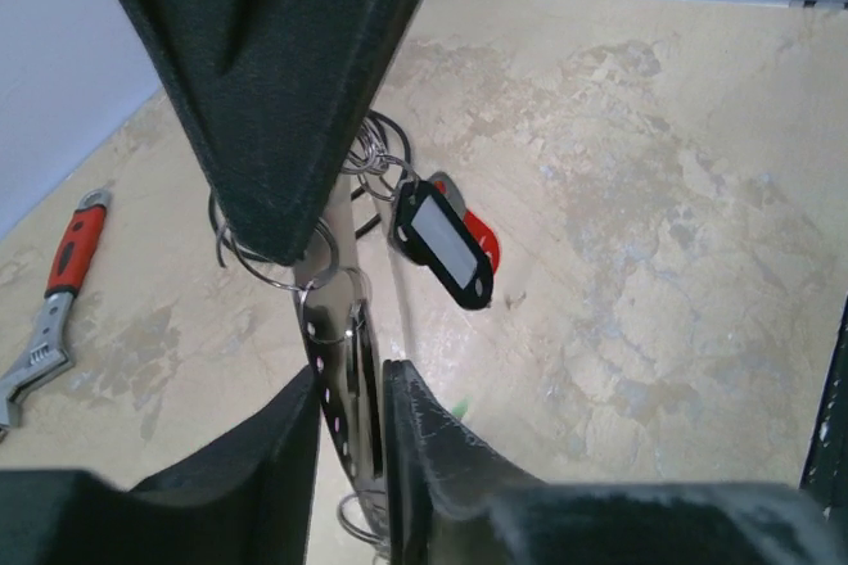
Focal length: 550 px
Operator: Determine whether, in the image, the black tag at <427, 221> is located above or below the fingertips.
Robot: The black tag at <427, 221> appears above the fingertips in the image.
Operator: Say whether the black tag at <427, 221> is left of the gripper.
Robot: no
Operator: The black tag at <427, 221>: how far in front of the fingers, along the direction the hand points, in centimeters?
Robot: The black tag at <427, 221>: 5.5 cm.
